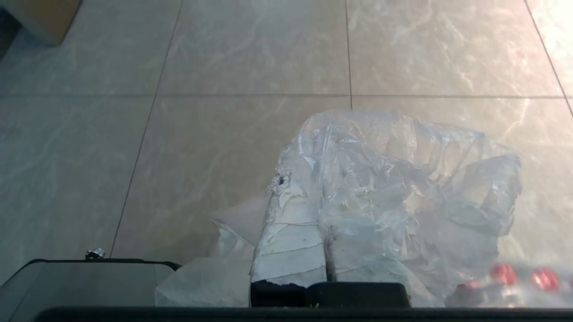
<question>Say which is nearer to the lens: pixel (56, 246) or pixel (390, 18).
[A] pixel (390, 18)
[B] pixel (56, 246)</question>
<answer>B</answer>
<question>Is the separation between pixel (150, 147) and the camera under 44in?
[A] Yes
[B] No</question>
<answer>A</answer>
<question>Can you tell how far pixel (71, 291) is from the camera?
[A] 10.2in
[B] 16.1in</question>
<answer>B</answer>
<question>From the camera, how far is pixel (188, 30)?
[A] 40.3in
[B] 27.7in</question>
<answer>A</answer>
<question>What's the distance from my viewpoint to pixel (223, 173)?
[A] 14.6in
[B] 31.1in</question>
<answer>B</answer>
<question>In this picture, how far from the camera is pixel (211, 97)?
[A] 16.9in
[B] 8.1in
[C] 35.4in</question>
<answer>C</answer>
